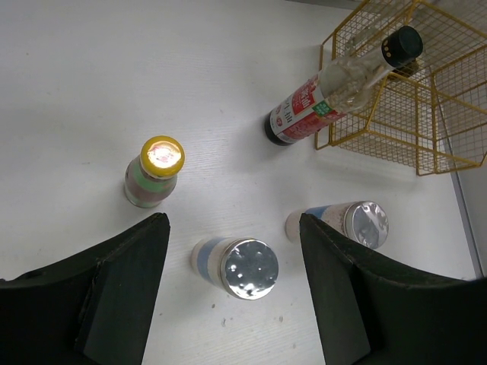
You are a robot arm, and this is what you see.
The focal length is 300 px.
Say whether the yellow cap at pixel (161, 153) is less than 20 centimeters from the pincer tips.
Answer:
Yes.
